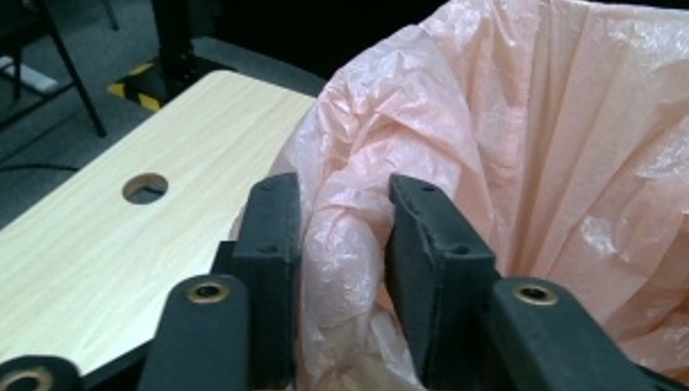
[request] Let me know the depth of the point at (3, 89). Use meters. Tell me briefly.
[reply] It's about 1.68 m away.
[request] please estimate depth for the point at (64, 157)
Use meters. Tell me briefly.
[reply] It's about 1.46 m away.
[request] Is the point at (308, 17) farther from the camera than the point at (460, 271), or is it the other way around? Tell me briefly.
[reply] Probably the point at (308, 17).
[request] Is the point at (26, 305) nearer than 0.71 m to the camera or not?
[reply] yes
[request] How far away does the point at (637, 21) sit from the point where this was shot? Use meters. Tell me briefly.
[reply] The camera is 0.19 m from the point at (637, 21).
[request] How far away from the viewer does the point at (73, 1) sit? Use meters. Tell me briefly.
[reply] I'd say 2.21 m.
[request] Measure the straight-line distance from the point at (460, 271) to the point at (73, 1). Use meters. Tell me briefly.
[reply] I'd say 2.67 m.
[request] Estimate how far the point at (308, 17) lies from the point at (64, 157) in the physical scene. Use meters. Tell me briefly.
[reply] About 0.86 m, straight-line.
